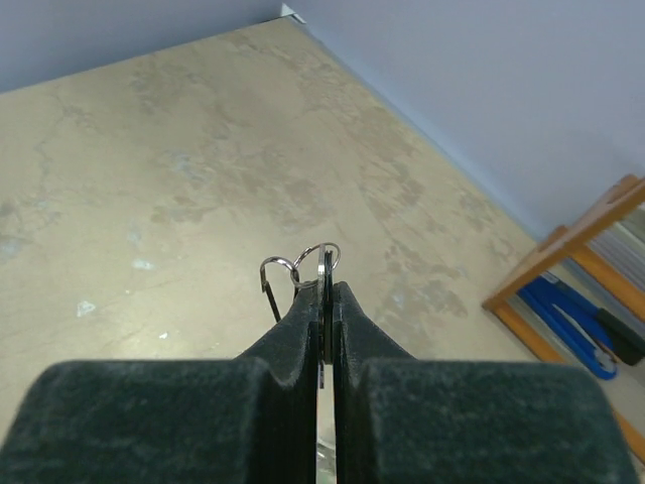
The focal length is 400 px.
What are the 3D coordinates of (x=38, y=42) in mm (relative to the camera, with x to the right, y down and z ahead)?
(-399, -280, 537)

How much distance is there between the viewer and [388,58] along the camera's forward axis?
0.657 meters

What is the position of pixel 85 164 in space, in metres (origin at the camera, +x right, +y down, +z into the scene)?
(-0.303, -0.102, 0.486)

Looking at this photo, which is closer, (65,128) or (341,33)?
(65,128)

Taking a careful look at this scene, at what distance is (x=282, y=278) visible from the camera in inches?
18.23

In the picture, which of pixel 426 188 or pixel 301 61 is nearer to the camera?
pixel 426 188

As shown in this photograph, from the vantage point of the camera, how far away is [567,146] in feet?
1.688

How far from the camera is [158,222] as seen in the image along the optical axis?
0.468 meters

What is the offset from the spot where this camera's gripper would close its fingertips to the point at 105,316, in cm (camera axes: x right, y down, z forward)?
(-22.8, 5.4, 25.1)

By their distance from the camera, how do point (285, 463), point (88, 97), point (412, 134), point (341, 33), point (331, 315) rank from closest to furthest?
point (285, 463)
point (331, 315)
point (88, 97)
point (412, 134)
point (341, 33)

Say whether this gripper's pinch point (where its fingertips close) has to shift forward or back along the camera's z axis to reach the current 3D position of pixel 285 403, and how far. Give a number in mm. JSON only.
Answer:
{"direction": "back", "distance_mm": 103}

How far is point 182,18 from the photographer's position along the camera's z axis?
65.0 cm

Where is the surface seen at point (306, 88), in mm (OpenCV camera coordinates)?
(-37, -260, 646)

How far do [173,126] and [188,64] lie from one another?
142 mm

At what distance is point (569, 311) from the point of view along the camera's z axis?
47.3cm

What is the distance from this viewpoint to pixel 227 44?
2.172ft

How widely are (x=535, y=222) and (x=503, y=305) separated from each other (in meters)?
0.186

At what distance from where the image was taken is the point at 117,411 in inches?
1.25

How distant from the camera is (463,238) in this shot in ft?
1.808

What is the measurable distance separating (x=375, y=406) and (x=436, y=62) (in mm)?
655

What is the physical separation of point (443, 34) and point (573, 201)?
0.983 ft

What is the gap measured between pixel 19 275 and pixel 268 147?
1.083ft

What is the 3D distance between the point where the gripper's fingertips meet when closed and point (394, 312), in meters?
0.336

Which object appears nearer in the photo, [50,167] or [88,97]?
[50,167]

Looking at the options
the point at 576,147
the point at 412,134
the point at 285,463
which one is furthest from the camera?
the point at 412,134

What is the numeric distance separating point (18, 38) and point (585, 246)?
72.1 centimetres

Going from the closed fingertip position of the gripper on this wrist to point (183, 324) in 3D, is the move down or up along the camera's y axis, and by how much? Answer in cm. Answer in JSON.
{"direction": "down", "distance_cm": 6.5}
